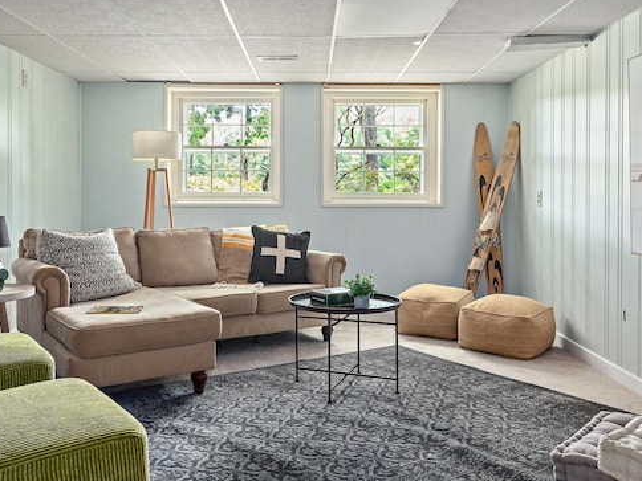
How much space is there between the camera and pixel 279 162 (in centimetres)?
570

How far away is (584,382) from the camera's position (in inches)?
147

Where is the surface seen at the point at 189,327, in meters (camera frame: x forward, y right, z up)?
(3.25, -0.72, -0.48)

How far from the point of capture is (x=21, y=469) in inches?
57.6

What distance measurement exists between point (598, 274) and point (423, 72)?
7.21 feet

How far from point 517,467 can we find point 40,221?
13.1 ft

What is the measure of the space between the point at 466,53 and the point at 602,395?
2535mm

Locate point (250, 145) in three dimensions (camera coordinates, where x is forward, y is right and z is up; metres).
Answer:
(5.77, -0.68, 0.91)

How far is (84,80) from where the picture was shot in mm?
5414

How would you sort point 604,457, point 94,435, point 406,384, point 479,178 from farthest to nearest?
point 479,178 > point 406,384 > point 604,457 > point 94,435

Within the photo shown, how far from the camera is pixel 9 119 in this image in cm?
428

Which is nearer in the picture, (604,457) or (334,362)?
(604,457)

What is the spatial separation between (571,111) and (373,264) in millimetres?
2179

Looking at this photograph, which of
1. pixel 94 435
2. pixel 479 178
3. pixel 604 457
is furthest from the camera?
pixel 479 178

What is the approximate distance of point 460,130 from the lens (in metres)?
5.78

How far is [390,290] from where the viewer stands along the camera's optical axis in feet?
19.1

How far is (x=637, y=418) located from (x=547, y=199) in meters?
2.82

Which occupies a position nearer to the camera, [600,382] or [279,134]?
[600,382]

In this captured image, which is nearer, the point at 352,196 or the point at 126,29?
the point at 126,29

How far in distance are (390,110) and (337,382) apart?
3189mm

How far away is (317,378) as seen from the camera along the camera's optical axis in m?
3.65

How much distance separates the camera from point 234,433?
2.71 metres

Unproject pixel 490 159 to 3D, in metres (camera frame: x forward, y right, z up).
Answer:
(5.72, 1.56, 0.75)
